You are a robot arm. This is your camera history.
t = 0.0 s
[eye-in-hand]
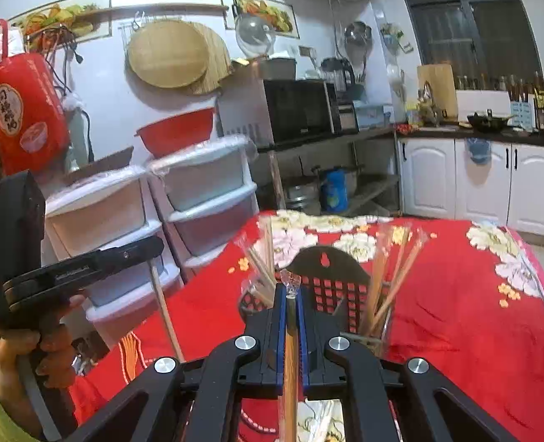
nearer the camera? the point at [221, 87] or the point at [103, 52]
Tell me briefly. The point at [103, 52], it seems.
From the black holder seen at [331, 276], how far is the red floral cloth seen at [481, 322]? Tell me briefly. Around 25.0 cm.
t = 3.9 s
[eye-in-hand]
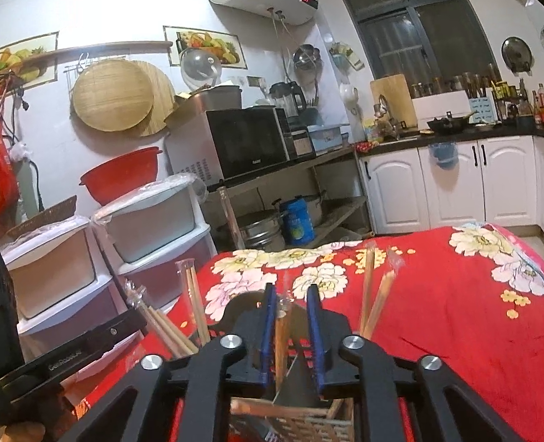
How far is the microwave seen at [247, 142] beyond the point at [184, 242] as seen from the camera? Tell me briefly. Around 22.7 cm, I think.
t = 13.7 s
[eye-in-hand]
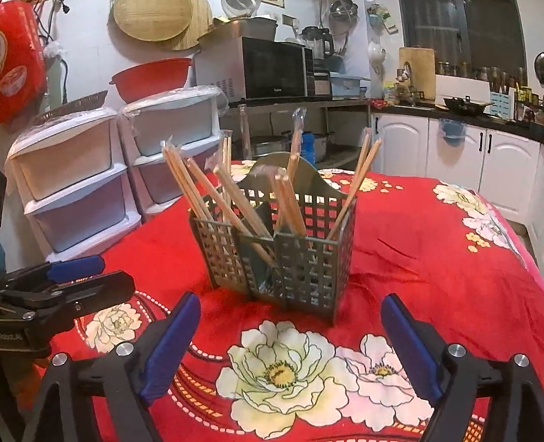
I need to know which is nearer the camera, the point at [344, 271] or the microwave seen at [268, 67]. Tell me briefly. The point at [344, 271], it seems.
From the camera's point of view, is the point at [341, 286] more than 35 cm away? no
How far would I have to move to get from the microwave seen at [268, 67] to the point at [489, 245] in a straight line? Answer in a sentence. My estimate is 95.3 cm.
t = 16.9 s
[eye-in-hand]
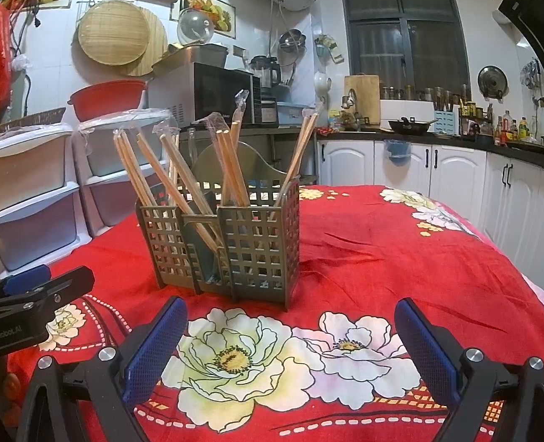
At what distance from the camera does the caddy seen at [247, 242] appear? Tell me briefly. Around 24.0 cm.
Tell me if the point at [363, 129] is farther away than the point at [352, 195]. yes
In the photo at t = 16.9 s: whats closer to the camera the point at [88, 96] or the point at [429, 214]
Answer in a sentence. That would be the point at [429, 214].
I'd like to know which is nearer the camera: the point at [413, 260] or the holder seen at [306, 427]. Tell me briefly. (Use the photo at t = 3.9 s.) The holder seen at [306, 427].
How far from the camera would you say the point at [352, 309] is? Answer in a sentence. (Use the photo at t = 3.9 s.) That's 36.2 cm.
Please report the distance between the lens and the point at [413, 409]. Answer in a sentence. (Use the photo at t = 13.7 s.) It's roughly 14.7 cm from the lens.
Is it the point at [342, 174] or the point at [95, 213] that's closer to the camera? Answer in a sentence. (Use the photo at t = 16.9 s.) Pretty sure it's the point at [95, 213].
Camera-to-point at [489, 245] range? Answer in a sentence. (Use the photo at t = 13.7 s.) It's roughly 30.9 cm from the lens.
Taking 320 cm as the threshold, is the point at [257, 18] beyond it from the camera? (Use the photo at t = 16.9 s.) no
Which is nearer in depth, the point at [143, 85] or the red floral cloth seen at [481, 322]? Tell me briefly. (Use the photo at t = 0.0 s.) The red floral cloth seen at [481, 322].
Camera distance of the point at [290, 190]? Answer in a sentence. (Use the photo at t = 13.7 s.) It's 18.1 cm away.
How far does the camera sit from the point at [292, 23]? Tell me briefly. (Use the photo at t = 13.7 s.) 135.2 cm, roughly.
